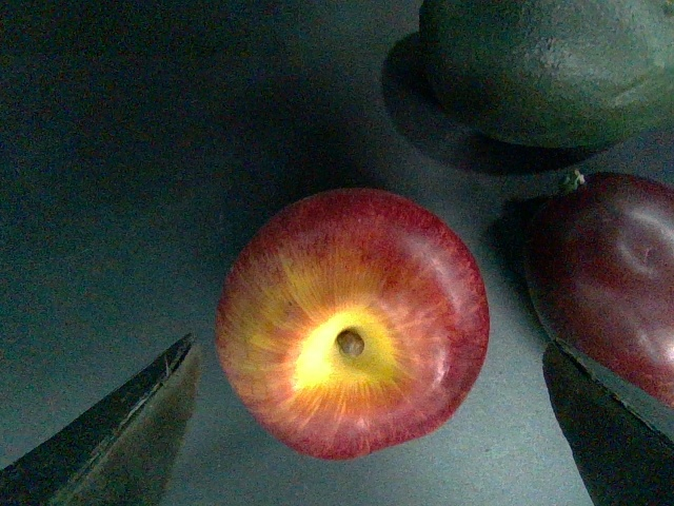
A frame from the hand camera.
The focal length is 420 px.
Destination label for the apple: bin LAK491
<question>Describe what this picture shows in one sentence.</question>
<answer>A red and yellow apple sits on a dark surface between two dark gripper fingers, with a green item and a dark maroon item partly in view on the right.</answer>
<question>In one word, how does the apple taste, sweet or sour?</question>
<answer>Unknown</answer>
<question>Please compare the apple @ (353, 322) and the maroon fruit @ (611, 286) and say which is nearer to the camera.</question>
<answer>the apple</answer>
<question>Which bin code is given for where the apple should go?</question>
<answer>The apple should go to bin LAK491.</answer>
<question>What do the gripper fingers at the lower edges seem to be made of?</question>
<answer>Dark plastic or rubber</answer>
